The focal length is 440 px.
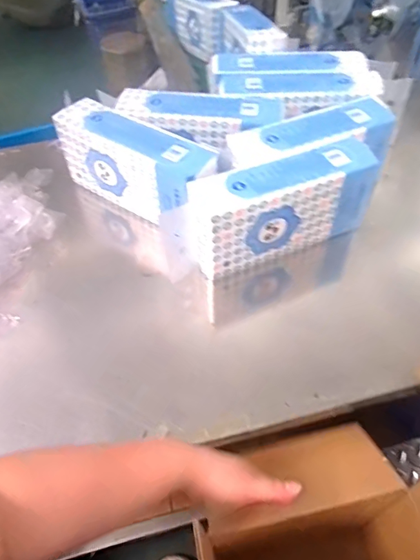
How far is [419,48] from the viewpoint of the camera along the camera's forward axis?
5.393 ft

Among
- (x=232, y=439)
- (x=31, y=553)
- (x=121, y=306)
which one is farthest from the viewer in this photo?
(x=121, y=306)

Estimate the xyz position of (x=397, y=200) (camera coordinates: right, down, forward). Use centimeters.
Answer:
(41.9, -17.9, 97.2)

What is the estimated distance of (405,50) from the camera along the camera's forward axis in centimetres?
178.0

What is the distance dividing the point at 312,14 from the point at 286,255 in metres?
2.066

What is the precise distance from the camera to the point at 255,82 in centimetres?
87.4

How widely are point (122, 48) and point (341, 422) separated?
7.865ft

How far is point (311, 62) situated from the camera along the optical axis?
0.924m

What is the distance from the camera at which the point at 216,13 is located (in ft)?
3.730

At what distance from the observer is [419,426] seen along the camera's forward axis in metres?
0.878

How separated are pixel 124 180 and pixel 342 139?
406mm

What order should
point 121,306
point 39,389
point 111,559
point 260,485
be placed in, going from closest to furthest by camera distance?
1. point 260,485
2. point 39,389
3. point 121,306
4. point 111,559

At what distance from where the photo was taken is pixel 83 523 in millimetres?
381

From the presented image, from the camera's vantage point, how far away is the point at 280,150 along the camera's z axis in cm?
75.1

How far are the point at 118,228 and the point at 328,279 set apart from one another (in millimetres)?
463

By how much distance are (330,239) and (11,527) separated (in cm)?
66.7

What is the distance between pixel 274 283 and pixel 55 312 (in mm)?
409

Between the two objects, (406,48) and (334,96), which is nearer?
(334,96)

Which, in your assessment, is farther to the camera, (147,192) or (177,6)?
(177,6)

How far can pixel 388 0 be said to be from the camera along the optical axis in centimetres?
172.8

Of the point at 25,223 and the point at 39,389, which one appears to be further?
the point at 25,223

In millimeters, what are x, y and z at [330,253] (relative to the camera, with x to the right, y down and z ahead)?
(239, -52, 862)

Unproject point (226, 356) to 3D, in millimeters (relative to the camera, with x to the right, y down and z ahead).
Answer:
(33, 151, 866)
